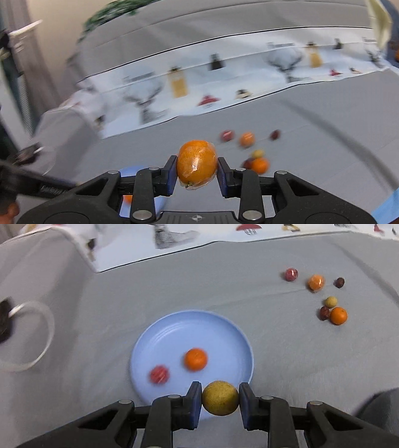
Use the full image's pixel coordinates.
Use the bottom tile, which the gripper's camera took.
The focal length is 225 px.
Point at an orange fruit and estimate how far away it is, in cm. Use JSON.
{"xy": [195, 359], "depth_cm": 34.9}
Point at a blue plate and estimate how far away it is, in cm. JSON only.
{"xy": [174, 324], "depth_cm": 40.0}
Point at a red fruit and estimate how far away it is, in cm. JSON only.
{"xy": [159, 374], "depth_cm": 33.4}
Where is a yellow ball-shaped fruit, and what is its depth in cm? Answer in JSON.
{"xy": [220, 398], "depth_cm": 12.7}
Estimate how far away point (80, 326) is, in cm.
37.4
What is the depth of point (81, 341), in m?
0.361
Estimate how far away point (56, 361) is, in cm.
28.4
